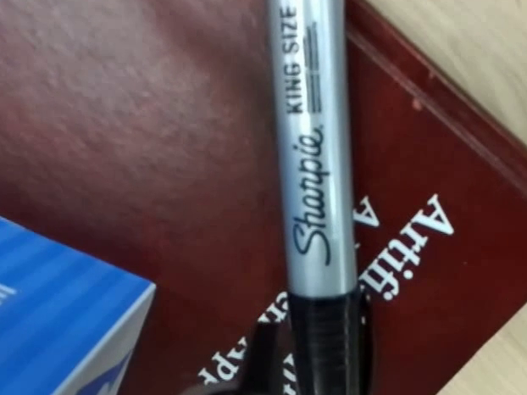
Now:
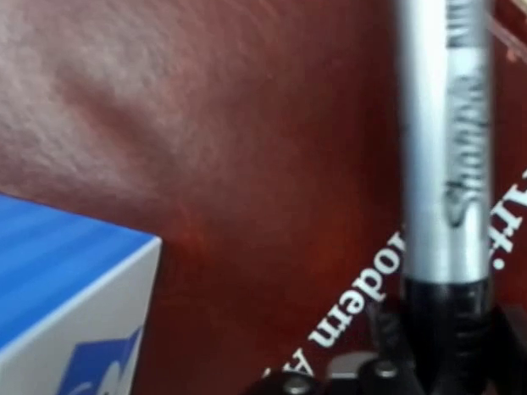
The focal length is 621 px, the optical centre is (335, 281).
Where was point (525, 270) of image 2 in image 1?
[430, 280]
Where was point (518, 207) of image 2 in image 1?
[423, 228]
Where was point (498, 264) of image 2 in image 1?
[407, 275]
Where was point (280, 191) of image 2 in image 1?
[227, 209]
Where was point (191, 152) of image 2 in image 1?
[154, 176]
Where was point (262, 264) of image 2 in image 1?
[212, 268]
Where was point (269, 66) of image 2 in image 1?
[216, 109]
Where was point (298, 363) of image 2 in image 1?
[243, 348]
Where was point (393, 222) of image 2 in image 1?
hidden
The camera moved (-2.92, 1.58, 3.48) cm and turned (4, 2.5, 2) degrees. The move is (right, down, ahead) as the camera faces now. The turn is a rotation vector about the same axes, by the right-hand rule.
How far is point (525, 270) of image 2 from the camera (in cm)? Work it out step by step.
Match in image 1: (430, 280)
Lens distortion: small
With the camera's turn undone = (430, 280) rotated by (-4, -2.5, -2) degrees = (403, 320)
Shift in x = 403 - 525 = -122 px
Pixels from centre = 403 - 335 = 68 px
Depth = (focal length * move right - pixels from centre * move ahead) / shift = (621 * (-2.92) - 68 * 3.48) / (-122) = (-1813.32 - 236.64) / (-122) = -2049.96 / (-122) = 16.8 cm
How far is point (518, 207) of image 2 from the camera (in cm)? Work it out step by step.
Match in image 1: (423, 228)
Lens distortion: small
With the camera's turn undone = (423, 228) rotated by (-4, -2.5, -2) degrees = (394, 269)
Shift in x = 394 - 518 = -124 px
Pixels from centre = 394 - 335 = 59 px
Depth = (focal length * move right - pixels from centre * move ahead) / shift = (621 * (-2.92) - 59 * 3.48) / (-124) = (-1813.32 - 205.32) / (-124) = -2018.64 / (-124) = 16.3 cm
